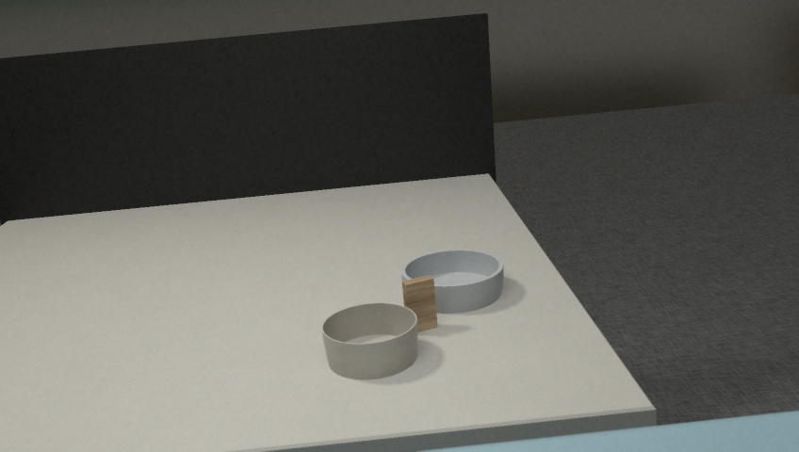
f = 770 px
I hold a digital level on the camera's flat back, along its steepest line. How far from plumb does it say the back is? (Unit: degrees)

18

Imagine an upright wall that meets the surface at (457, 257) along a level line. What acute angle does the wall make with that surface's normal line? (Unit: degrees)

88

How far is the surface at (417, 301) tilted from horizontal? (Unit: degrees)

90

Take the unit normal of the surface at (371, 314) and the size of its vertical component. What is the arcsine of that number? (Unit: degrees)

3

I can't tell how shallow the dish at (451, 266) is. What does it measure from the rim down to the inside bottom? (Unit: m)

0.024

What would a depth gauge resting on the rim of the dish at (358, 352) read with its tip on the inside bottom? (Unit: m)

0.031

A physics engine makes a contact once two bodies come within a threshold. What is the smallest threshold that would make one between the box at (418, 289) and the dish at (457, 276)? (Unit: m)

0.021

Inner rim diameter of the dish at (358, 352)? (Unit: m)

0.080

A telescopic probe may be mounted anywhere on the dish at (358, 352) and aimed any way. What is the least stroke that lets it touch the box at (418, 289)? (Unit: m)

0.010

